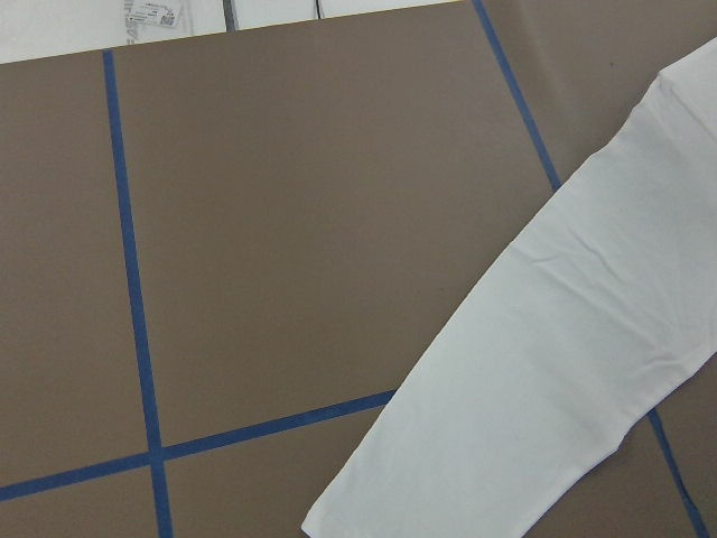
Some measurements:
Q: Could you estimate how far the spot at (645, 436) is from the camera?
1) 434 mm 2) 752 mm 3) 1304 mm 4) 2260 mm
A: 1) 434 mm
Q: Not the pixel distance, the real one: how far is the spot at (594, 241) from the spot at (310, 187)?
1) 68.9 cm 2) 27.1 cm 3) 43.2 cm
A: 2) 27.1 cm
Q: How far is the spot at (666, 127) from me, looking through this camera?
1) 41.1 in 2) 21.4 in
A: 2) 21.4 in
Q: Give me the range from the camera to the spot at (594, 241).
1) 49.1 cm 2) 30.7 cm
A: 1) 49.1 cm
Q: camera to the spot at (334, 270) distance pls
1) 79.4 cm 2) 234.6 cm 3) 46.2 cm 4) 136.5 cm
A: 3) 46.2 cm
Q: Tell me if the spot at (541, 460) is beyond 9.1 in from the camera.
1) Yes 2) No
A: 1) Yes
